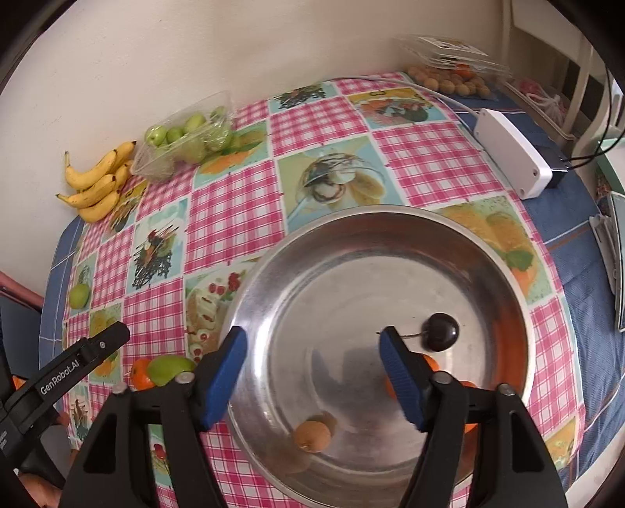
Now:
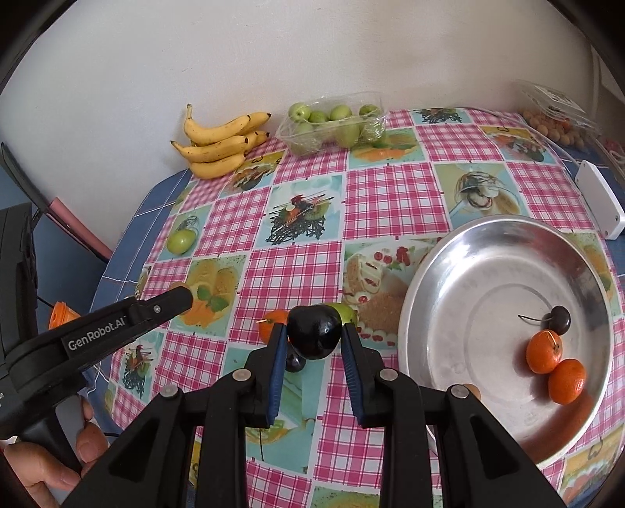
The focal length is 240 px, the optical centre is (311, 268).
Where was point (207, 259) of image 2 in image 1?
[99, 310]
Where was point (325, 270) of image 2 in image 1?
[173, 311]
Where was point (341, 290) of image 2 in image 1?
[186, 330]
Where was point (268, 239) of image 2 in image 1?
[133, 284]
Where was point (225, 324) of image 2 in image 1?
[118, 372]
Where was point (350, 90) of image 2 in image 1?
[204, 95]
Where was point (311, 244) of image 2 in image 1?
[161, 285]
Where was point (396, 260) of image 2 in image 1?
[228, 289]
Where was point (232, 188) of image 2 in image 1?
[109, 230]
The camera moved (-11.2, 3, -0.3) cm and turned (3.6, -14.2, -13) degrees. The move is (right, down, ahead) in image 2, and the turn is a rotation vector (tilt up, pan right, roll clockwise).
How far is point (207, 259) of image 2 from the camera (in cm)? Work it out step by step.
Match in image 1: (99, 310)
Lens distortion: too large to triangulate
Depth ≈ 33.3 cm
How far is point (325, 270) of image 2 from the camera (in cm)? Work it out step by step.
Match in image 1: (173, 311)
Lens distortion: too large to triangulate
Depth ≈ 25.2 cm
